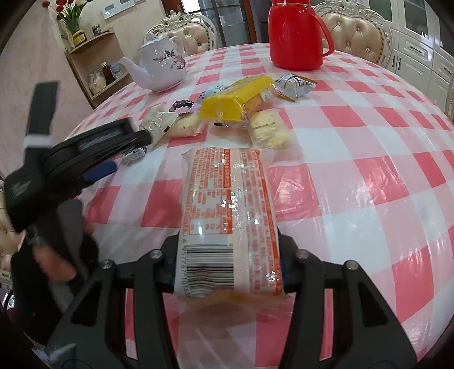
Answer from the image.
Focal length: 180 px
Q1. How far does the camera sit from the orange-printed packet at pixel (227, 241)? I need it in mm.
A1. Depth: 78 mm.

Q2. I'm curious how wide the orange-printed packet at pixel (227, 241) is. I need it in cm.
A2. 4.9 cm

